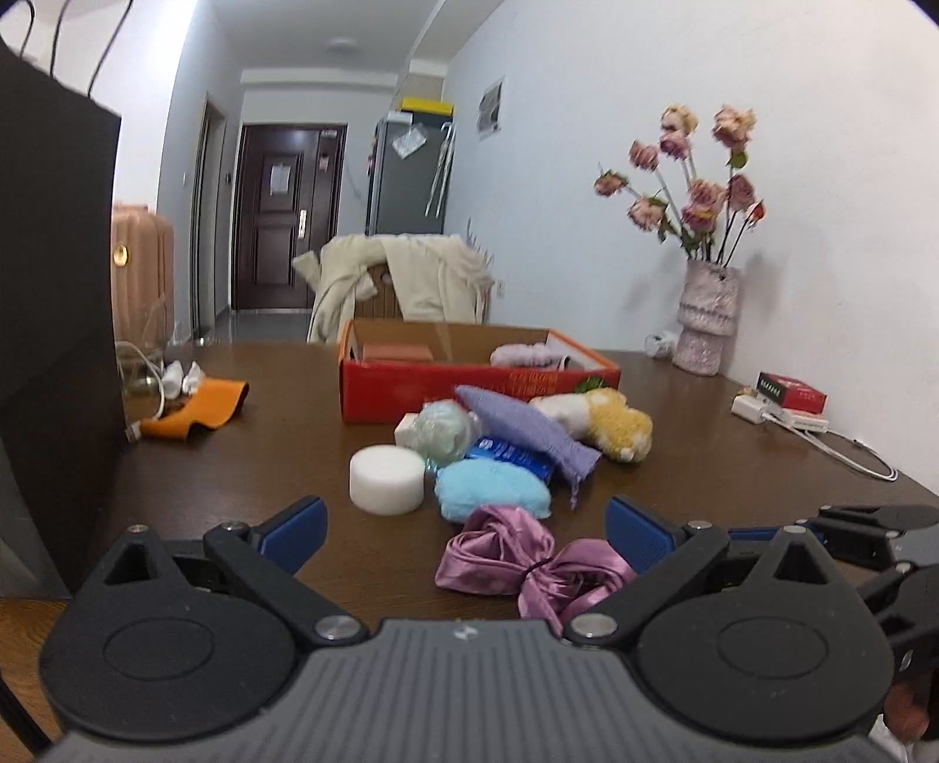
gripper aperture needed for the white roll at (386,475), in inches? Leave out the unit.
2.2
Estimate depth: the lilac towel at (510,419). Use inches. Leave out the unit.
14.8
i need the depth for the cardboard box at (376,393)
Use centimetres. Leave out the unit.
43.4
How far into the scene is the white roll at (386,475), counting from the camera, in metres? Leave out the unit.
0.312
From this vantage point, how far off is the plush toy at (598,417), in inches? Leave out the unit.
17.2
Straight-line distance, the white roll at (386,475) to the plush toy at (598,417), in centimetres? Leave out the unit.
23.3
